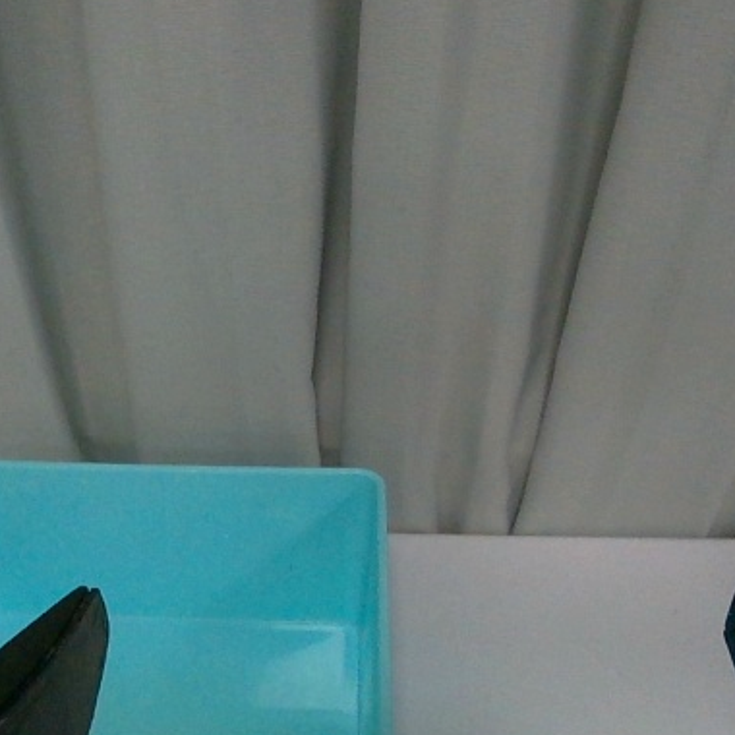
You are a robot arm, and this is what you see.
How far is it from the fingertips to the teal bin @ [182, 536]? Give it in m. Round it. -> ~0.32 m
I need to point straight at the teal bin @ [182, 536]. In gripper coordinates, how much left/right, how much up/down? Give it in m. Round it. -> left by 0.09 m, then down by 0.19 m
